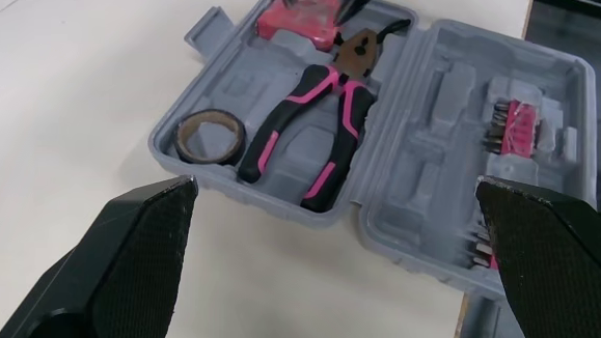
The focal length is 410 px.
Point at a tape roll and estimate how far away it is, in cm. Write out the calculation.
Position in the image: (188, 128)
Edge pixels: (174, 136), (245, 136)
Apparent size = 245 - 174 = 71 px
Physical size ≈ 4.3 cm
Depth = focal length · physical size / apparent size = 410 · 4.3 / 71 = 24.8 cm
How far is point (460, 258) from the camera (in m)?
0.218
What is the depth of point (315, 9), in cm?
30.8
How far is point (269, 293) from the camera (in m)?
0.205
